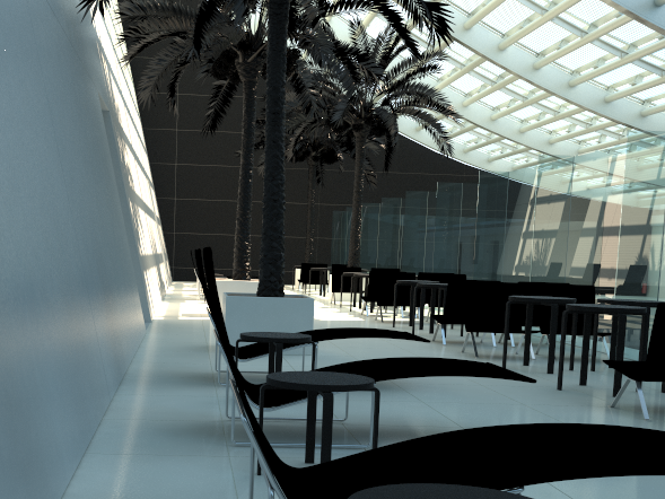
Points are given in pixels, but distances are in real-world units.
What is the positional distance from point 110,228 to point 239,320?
5.81 ft

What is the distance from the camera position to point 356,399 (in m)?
7.86

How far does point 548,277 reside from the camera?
1447cm

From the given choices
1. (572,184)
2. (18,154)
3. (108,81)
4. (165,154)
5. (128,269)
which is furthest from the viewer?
(165,154)

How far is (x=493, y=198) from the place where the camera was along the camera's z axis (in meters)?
17.3

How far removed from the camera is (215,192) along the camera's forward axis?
1419 inches

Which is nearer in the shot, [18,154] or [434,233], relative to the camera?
[18,154]

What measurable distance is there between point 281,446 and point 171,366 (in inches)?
157

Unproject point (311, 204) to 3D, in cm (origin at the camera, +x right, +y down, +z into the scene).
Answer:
(-74, -146, 3337)

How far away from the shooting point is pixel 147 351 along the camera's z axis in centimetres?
1081

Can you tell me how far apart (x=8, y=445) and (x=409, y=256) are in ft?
64.6

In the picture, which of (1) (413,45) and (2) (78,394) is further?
(1) (413,45)

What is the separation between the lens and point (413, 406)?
7.58 metres

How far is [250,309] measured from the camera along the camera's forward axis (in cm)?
1104

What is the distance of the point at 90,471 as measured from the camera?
4.85 meters

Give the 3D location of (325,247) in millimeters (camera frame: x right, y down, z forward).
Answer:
(-270, -39, 36624)

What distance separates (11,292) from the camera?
4123mm

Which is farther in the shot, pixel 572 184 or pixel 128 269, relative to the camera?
pixel 572 184

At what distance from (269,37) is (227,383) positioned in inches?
240

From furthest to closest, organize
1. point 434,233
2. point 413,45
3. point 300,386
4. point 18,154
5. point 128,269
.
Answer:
point 434,233 → point 413,45 → point 128,269 → point 18,154 → point 300,386

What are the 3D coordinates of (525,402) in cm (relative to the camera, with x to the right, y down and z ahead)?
(157, 125, 811)

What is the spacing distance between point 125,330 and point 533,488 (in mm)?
5768

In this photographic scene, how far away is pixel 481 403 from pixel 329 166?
29.0 metres
